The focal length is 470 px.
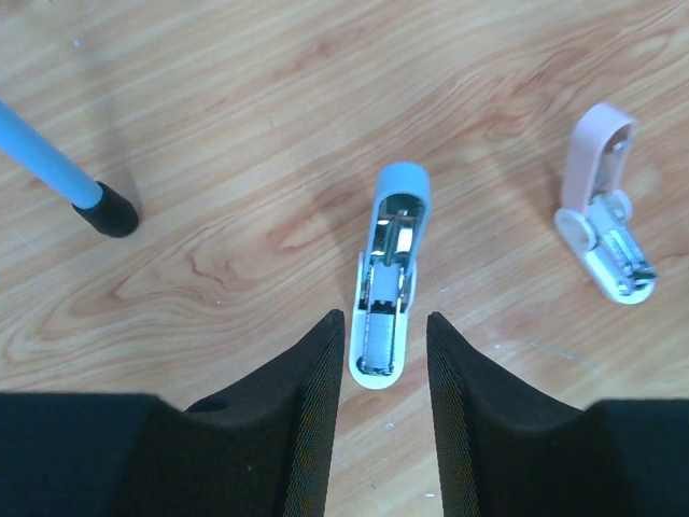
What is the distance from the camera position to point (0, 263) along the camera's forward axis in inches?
9.48

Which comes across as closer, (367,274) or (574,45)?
(367,274)

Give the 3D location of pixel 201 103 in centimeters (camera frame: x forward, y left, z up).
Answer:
(25.0, 7.4, 8.1)

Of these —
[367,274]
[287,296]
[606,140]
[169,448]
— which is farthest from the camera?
[287,296]

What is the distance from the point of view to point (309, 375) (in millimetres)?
94

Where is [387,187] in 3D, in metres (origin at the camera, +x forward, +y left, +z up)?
(0.177, -0.016, 0.027)

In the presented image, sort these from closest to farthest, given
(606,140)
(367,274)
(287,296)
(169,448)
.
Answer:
(169,448)
(606,140)
(367,274)
(287,296)

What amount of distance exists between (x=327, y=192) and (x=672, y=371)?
0.21 m

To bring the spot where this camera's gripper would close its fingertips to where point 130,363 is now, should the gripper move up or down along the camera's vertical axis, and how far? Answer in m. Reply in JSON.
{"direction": "down", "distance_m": 0.031}

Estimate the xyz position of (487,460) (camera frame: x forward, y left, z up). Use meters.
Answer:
(0.055, -0.017, -0.025)

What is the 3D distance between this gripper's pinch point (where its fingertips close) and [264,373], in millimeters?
60

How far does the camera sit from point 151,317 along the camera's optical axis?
0.24 m

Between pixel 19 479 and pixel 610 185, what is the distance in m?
0.24

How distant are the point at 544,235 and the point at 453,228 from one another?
5.0 cm

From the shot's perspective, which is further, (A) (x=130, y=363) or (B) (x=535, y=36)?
(B) (x=535, y=36)

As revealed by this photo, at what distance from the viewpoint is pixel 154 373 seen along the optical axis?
0.773ft

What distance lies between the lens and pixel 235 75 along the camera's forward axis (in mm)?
252

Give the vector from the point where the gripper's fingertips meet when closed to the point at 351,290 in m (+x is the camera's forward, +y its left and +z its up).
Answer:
(0.092, 0.009, 0.004)

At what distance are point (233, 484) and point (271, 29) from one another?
0.25 metres

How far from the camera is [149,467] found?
36mm

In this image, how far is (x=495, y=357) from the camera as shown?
23.7 centimetres

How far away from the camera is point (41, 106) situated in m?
0.25

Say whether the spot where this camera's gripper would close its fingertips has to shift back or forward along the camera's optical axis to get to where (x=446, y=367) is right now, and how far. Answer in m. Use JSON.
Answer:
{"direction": "back", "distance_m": 0.052}

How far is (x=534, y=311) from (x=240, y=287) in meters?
0.15

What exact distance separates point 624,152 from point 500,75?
0.292ft

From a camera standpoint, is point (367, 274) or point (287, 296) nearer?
point (367, 274)

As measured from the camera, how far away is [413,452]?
0.761 ft
